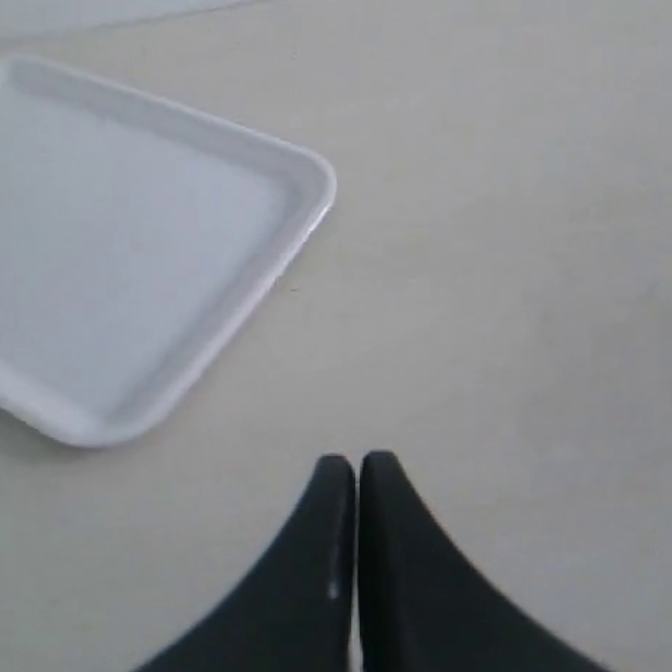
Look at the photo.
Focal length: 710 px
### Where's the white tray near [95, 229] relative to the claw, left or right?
It's left for the white tray near [95, 229].

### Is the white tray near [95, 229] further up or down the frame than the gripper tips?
The white tray near [95, 229] is further up in the frame.

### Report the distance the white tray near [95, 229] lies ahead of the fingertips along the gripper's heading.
Estimated 276 mm.

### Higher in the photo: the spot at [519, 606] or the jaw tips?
The jaw tips are higher in the photo.

